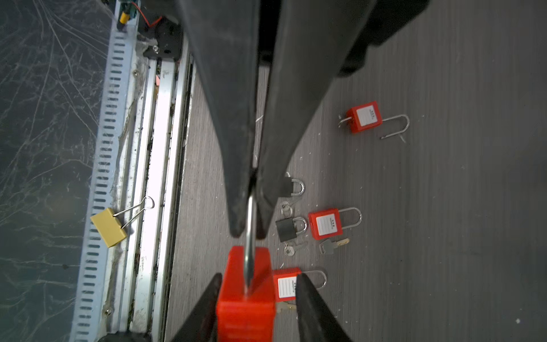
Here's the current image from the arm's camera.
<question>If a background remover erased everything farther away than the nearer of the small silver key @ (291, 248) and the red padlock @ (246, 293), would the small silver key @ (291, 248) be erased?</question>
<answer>Yes</answer>
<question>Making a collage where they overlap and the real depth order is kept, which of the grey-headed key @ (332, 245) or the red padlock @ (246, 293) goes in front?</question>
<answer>The red padlock</answer>
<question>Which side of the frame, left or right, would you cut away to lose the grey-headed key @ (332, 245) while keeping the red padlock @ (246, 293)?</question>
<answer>Right</answer>
